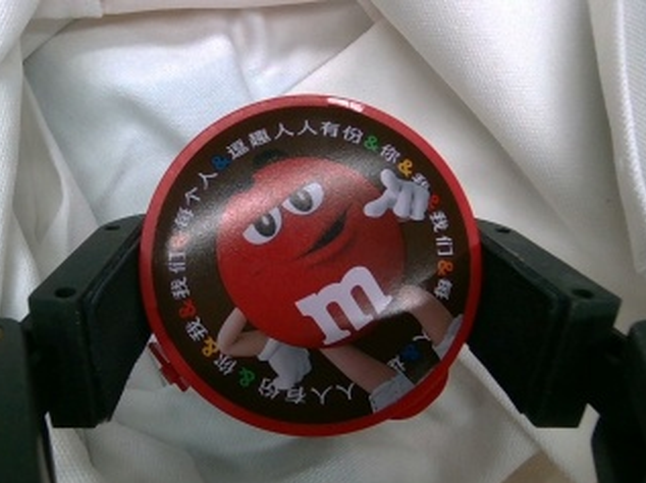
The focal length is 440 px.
Input: How much is the width of the round red candy tin? Answer in a sentence.
Output: I'd put it at 2.3 in.
Input: Estimate the camera's range to the round red candy tin. Answer in a sentence.
Output: The camera is 3.0 in from the round red candy tin.
